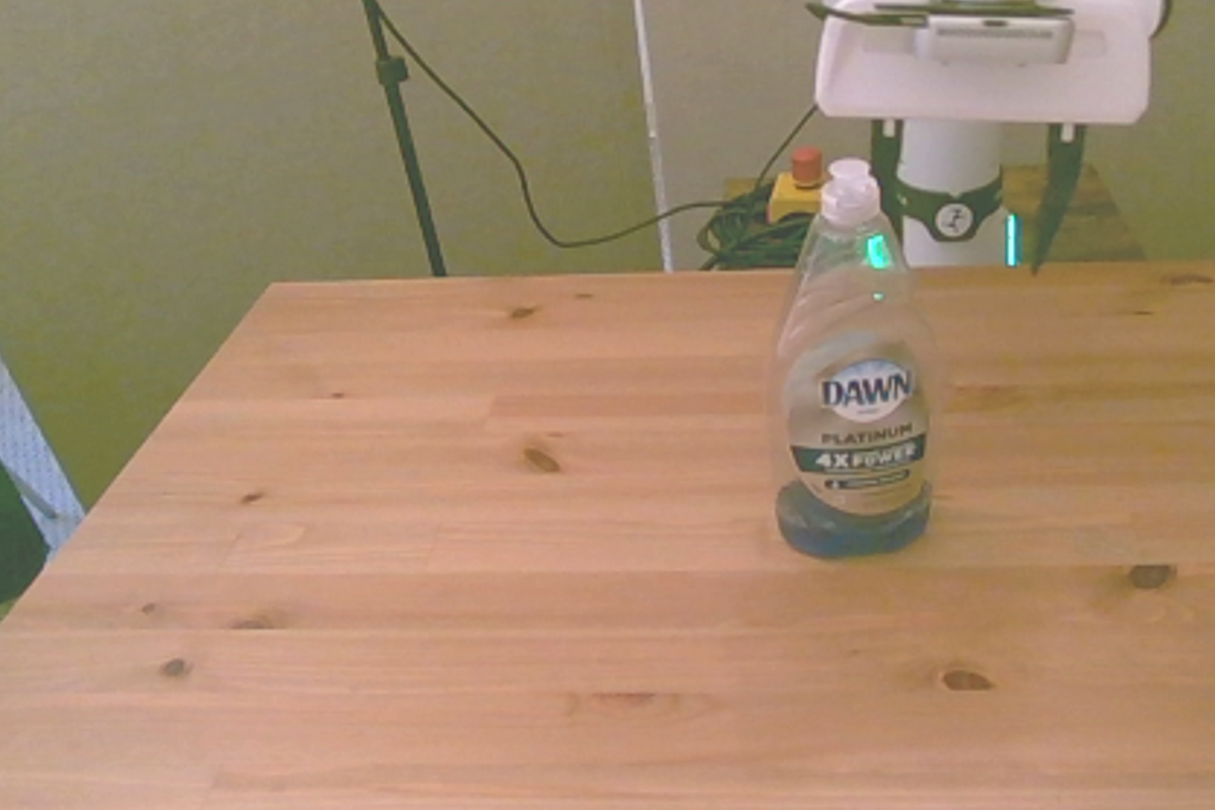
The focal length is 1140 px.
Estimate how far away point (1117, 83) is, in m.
0.670
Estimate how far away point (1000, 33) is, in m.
0.669
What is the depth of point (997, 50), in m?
0.671
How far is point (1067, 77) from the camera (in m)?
0.672
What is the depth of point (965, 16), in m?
0.665
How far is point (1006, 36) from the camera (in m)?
0.669
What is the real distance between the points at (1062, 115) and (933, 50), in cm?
8.6
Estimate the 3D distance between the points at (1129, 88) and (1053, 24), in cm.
5.8
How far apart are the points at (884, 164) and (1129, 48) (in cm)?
15.7
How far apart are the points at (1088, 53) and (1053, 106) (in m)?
0.035
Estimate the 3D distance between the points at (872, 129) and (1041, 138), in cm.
10.2
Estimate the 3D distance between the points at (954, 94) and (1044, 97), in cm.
5.3
